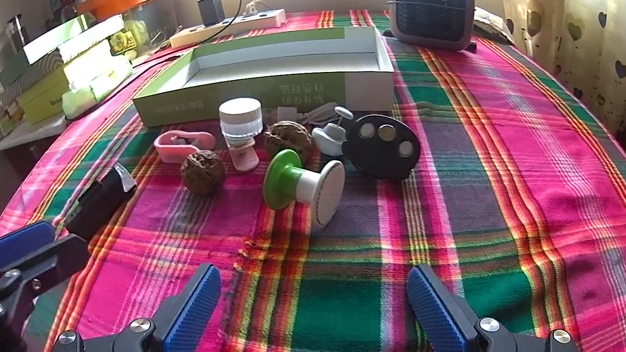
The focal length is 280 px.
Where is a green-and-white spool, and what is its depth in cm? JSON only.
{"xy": [304, 183], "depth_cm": 13.5}
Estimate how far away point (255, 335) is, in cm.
10.9
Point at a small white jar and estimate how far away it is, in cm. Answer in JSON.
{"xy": [240, 119], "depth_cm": 16.2}
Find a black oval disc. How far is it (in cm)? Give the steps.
Position in the image: (382, 151)
Opposite edges: (348, 130), (415, 164)
Apparent size = sqrt((415 - 348)^2 + (164 - 130)^2) = 75 px
Actual size ≈ 4.6 cm
Depth = focal length * actual size / apparent size = 280 * 4.6 / 75 = 17.2 cm
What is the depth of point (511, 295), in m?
0.101
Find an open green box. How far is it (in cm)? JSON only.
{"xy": [277, 78], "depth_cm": 20.2}
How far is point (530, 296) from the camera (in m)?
0.098
